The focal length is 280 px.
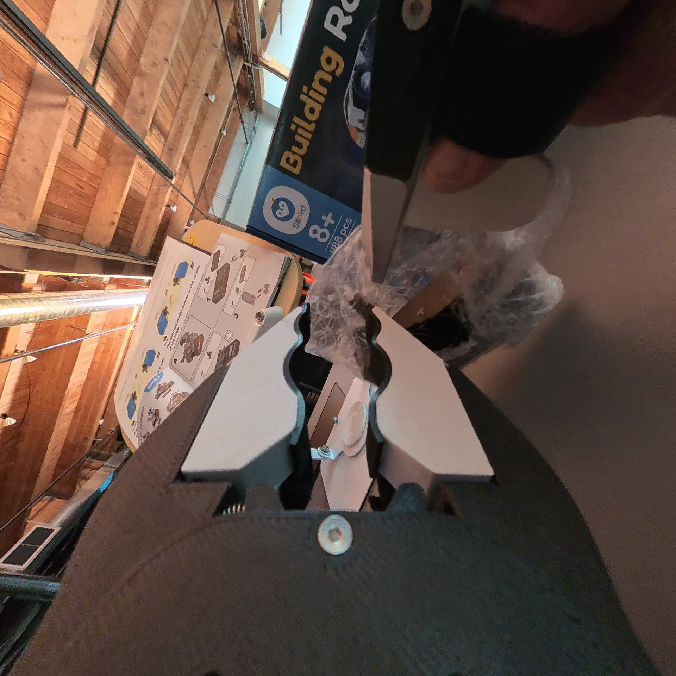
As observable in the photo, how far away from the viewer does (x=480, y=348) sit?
13.9 centimetres

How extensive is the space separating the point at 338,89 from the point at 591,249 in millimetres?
222

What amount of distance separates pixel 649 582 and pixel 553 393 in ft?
0.28

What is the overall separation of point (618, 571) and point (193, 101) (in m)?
6.71

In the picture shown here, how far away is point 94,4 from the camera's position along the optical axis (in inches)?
96.51

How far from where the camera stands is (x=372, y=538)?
4.9cm

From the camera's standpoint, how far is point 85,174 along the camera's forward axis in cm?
340.5

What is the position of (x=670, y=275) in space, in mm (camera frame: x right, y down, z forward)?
(165, -31, 140)

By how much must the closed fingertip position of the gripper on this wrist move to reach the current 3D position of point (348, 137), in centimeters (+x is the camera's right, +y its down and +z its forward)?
(0.9, -16.0, 9.6)

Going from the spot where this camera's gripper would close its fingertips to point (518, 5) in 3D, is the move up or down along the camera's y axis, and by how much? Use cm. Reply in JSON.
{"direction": "up", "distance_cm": 4.9}

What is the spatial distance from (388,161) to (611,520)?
0.18m

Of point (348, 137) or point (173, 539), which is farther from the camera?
point (348, 137)

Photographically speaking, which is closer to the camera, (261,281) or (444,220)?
(444,220)

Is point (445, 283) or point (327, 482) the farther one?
point (327, 482)

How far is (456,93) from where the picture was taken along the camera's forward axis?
0.07m

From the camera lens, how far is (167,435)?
0.07 meters

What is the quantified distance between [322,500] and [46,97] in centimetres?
404.3

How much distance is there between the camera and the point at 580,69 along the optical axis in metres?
0.06

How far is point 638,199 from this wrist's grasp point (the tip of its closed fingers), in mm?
190

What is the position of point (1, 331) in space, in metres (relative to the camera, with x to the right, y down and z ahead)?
(-3.329, -0.064, 2.807)

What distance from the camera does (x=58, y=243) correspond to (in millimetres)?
3222

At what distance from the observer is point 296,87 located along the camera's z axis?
226 mm

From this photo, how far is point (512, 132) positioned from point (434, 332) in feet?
0.28

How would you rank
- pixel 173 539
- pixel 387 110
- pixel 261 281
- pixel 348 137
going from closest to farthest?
1. pixel 173 539
2. pixel 387 110
3. pixel 348 137
4. pixel 261 281

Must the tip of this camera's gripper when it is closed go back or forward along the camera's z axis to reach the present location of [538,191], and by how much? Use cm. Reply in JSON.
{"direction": "back", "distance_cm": 6.4}

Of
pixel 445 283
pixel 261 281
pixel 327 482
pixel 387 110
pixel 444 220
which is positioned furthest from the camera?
pixel 327 482

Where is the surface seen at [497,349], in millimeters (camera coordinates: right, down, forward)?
(125, 9, 222)
